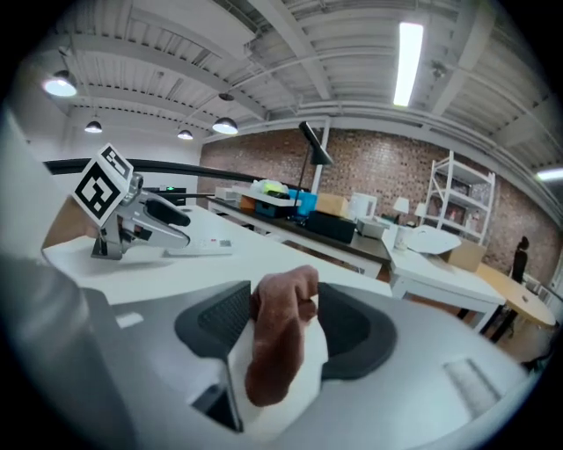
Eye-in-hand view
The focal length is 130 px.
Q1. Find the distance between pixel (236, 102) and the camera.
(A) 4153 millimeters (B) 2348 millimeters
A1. B

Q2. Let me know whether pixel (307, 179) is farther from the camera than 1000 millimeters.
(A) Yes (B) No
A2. A

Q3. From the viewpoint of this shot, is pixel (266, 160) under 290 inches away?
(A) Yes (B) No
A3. A

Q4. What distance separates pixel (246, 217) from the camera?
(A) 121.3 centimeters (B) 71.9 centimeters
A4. B

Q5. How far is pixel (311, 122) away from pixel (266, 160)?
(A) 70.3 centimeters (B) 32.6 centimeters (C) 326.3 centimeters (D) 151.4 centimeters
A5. D

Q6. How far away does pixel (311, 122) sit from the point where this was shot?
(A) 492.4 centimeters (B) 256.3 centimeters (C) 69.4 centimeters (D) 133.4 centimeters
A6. B

